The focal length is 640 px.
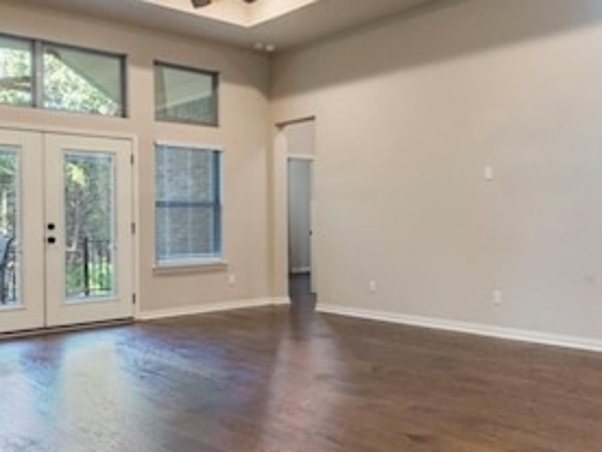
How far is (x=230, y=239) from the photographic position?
27.1ft

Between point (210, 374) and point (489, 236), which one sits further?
point (489, 236)

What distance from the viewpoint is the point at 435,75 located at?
6326 mm

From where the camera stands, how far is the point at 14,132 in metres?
6.73

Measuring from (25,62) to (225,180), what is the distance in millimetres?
2482

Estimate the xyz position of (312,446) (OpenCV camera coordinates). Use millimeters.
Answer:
(79, 1076, 3164)

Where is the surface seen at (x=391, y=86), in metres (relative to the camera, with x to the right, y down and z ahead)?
(1.01, -1.51, 6.83)

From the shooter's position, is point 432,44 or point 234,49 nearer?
point 432,44

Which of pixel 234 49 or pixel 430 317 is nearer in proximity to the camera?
pixel 430 317

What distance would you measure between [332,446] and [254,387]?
4.16 ft

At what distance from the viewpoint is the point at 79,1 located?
6.67m

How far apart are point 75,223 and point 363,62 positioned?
3540mm

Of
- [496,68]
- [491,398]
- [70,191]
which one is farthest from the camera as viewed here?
[70,191]

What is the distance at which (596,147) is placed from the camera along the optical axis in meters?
4.93

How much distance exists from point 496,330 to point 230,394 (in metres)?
2.74

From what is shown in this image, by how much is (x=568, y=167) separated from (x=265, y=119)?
4475mm

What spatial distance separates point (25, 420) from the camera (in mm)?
3864

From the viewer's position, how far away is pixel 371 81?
7077 millimetres

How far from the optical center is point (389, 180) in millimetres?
6923

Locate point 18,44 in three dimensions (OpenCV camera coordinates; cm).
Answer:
(-275, -182, 688)

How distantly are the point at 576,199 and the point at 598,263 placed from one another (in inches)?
22.1

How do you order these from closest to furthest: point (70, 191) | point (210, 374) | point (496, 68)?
1. point (210, 374)
2. point (496, 68)
3. point (70, 191)

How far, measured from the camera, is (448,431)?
129 inches
